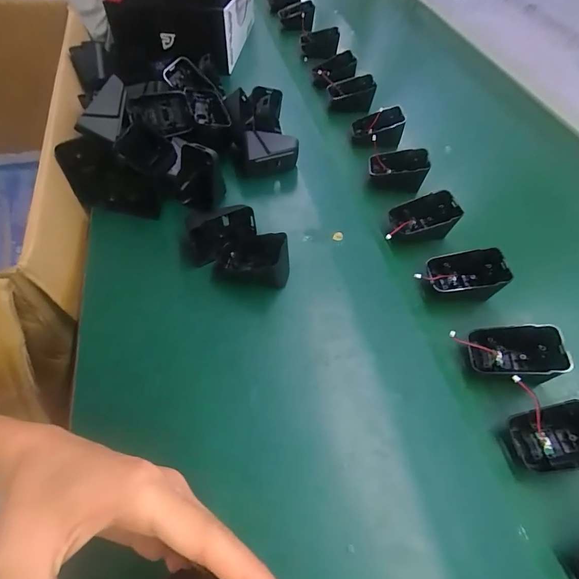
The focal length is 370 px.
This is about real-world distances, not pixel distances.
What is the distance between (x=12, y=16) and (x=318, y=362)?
654 mm

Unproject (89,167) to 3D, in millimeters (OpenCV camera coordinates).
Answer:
(-225, -137, 414)

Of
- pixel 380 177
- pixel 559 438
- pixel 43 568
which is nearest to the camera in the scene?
pixel 43 568

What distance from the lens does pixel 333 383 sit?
30.5 cm

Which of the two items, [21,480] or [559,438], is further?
[559,438]

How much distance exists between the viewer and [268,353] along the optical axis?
31.9cm

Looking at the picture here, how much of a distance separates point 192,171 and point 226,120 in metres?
0.084

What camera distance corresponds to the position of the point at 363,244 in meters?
0.410

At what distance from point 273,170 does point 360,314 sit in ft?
0.691

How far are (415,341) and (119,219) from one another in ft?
1.100

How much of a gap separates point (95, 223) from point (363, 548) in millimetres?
396

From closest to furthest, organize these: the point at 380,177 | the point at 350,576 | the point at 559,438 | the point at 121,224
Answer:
the point at 350,576 → the point at 559,438 → the point at 121,224 → the point at 380,177

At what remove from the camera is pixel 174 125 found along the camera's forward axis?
0.433 meters

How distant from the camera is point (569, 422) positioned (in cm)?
28.7

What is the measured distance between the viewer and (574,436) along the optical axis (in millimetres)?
280

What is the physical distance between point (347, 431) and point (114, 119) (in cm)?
37.4

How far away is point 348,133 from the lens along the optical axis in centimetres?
52.8

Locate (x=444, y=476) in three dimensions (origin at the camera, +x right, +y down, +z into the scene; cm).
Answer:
(10.9, 13.1, 26.3)

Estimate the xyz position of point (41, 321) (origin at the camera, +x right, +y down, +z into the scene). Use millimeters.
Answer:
(-235, 30, 346)

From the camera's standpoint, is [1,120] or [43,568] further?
[1,120]

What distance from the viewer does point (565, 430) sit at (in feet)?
0.944

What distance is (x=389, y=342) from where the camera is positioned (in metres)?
0.336
